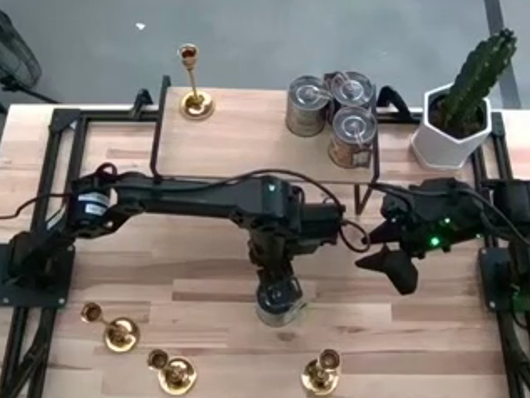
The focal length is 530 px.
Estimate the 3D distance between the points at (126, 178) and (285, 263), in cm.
31.3
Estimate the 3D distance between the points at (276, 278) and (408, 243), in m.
0.218
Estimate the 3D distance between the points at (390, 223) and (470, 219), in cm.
10.8
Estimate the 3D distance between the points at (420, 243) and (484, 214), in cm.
10.8
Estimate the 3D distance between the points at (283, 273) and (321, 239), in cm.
11.5
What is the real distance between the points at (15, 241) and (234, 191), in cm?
44.4
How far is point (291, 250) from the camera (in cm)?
85.6
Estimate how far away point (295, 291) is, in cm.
84.9
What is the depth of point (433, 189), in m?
0.709
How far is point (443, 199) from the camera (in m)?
0.697
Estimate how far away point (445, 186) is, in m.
0.702
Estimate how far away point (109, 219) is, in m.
0.706
